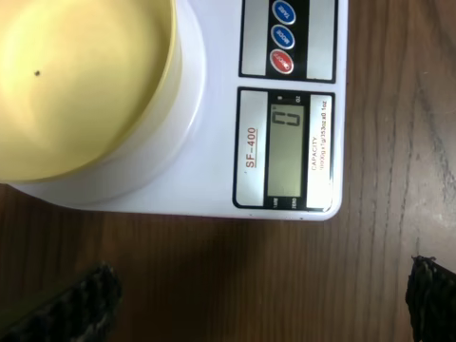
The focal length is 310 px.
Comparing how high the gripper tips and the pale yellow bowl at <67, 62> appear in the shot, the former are lower.
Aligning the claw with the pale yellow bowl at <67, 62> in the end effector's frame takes 10.3 centimeters to the left and 5.3 centimeters up.
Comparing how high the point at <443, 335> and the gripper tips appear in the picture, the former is lower.
